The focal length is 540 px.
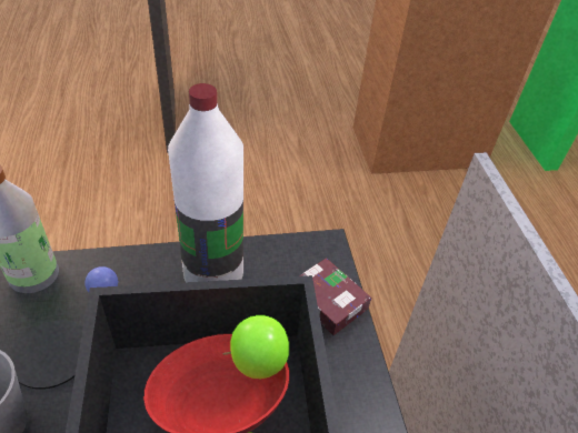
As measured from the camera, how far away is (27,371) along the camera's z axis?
68.1cm

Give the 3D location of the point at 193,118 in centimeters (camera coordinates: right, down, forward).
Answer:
(-10.3, -10.7, 60.1)

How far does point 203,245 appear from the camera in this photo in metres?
0.706

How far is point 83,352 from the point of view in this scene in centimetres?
57.6

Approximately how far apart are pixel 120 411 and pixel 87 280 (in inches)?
7.37

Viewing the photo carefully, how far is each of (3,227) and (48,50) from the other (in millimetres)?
2174

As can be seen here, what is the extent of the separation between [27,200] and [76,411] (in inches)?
11.42

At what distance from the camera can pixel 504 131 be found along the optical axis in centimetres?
234.7

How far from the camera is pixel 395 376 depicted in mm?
1274

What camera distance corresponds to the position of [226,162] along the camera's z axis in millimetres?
622

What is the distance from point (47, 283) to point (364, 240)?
1225 mm

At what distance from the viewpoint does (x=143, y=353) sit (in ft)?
2.324

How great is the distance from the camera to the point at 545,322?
2.237 feet

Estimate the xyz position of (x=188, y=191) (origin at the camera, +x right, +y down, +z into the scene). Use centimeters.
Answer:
(-11.7, -2.9, 64.2)

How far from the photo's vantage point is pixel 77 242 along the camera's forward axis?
69.33 inches

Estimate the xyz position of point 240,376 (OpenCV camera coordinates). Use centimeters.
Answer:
(-5.6, 19.0, 64.2)

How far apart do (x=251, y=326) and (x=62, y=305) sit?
0.324m
